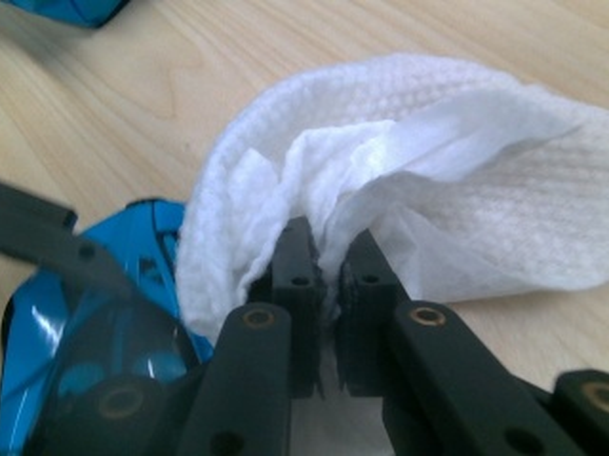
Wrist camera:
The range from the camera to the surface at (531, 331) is 9.9 cm.
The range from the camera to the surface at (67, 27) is 17.9 cm.
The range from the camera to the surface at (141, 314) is 9.4 cm.
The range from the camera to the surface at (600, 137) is 9.4 cm.
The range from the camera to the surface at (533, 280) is 9.1 cm.
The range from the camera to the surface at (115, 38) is 16.9 cm.
